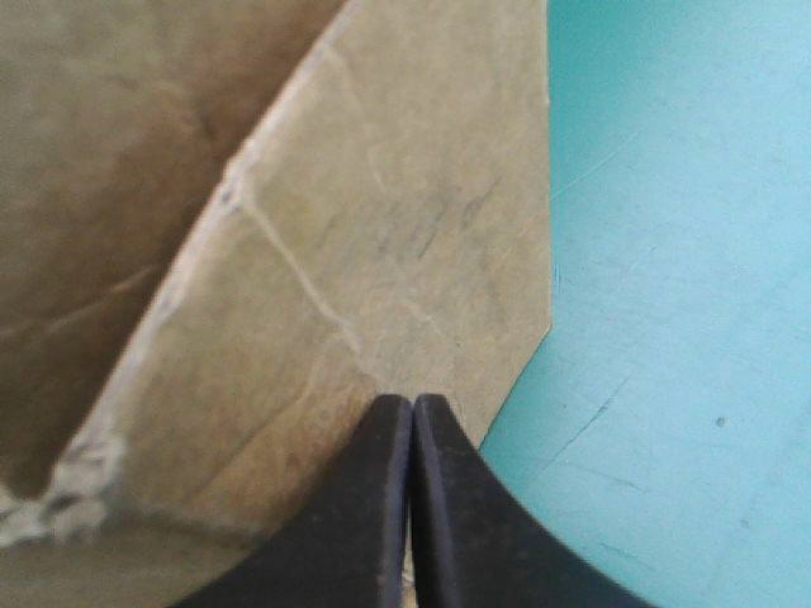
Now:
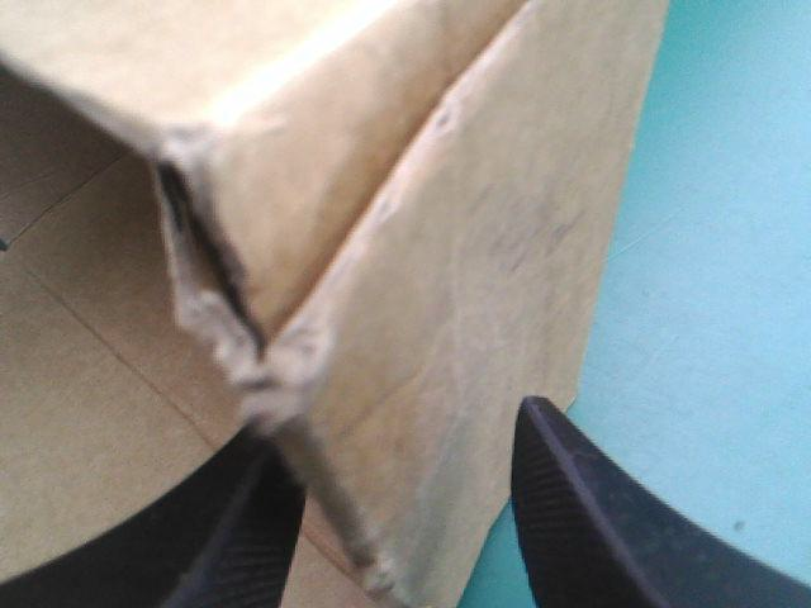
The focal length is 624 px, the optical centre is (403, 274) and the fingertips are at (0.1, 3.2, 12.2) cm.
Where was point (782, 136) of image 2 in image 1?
[750, 42]
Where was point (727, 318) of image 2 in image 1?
[701, 226]
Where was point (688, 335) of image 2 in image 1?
[664, 245]
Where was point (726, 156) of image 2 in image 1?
[691, 67]
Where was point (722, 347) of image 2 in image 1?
[697, 254]
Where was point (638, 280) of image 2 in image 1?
[611, 196]
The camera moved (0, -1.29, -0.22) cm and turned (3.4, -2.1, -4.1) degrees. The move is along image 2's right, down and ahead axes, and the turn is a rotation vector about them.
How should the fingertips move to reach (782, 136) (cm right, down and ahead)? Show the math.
In image 1: (750, 42)
Lens distortion: small
Without the rotation = (750, 42) rotated by (-3.4, 2.1, 4.1) degrees = (788, 105)
Parallax in y = 105 − 136 = -31 px
Pixels from centre = 105 − 274 = -169 px
Depth = (focal length × move down − pixels from centre × move ahead) / parallax = (624 × (-1.29) − (-169) × (-0.22)) / (-31) = (-804.96 − 37.18) / (-31) = -842.14 / (-31) = 27.2 cm
Right of the camera ≈ 16.3 cm
Down from the camera ≈ -6.0 cm
From the fingertips = (right, down, depth) − fingertips = (16.3, -6.0, 27.2) − (0.1, 3.2, 12.2) = (16.2, -9.2, 15.0) cm
Between the fingers? no
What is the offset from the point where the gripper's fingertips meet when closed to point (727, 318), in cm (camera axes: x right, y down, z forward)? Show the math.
In image 1: (701, 226)
Lens distortion: small
Without the rotation = (701, 226) rotated by (-3.4, 2.1, 4.1) degrees = (730, 285)
Parallax in y = 285 − 318 = -33 px
Pixels from centre = 285 − 274 = 11 px
Depth = (focal length × move down − pixels from centre × move ahead) / parallax = (624 × (-1.29) − 11 × (-0.22)) / (-33) = (-804.96 − (-2.42)) / (-33) = -802.54 / (-33) = 24.3 cm
Right of the camera = (x − centre x) × depth / focal length = (727 − 403) × 24.3 / 624 = 12.6 cm
Down from the camera = (y − centre y) × depth / focal length = (318 − 274) × 24.3 / 624 = 1.7 cm
From the fingertips = (right, down, depth) − fingertips = (12.6, 1.7, 24.3) − (0.1, 3.2, 12.2) = (12.5, -1.5, 12.1) cm
Between the fingers? no
